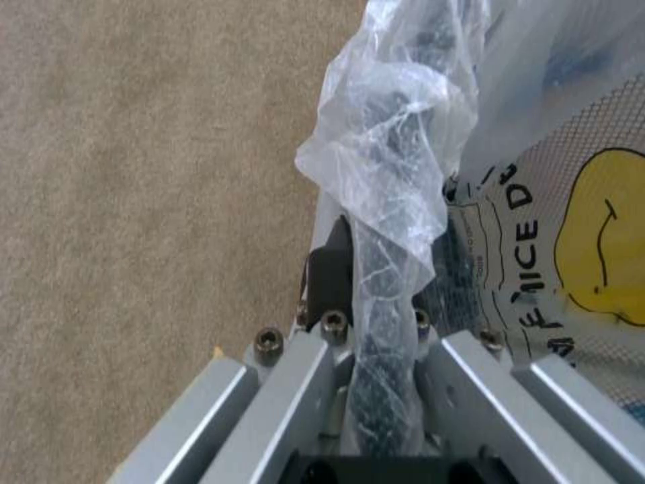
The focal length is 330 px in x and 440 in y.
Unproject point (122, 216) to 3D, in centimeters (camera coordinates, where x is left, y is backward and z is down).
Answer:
(23.8, -39.3, -2.5)

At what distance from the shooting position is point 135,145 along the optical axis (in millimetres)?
415

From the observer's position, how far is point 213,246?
1.293 feet

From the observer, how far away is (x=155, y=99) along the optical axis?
432mm

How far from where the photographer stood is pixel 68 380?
0.350 meters

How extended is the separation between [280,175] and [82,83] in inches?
11.13

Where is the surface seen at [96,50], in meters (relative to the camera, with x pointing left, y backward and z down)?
(0.309, -0.448, -0.201)

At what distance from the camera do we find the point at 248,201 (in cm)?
41.0

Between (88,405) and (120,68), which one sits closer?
(88,405)

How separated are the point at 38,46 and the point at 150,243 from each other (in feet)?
0.920

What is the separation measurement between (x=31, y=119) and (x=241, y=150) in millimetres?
271

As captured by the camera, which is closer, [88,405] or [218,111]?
[88,405]

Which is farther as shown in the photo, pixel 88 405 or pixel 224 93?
pixel 224 93

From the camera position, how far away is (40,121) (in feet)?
1.373

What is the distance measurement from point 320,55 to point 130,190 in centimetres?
28.7

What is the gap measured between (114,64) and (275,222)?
0.919ft

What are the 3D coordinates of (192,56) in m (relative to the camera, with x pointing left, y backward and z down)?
(0.178, -0.452, -0.195)

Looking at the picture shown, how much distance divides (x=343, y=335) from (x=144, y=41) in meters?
0.493

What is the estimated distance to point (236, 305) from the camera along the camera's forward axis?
382 millimetres

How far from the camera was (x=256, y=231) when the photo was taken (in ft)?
1.322

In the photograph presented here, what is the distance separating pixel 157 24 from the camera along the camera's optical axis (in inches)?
18.25
